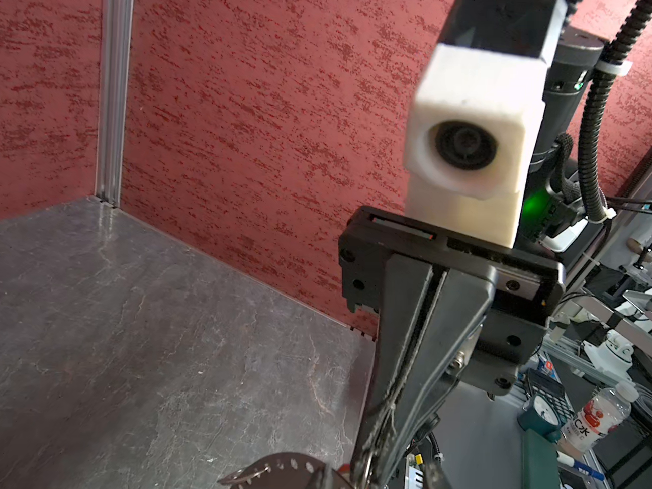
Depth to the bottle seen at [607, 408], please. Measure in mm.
728
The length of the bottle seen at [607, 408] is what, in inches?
7.2
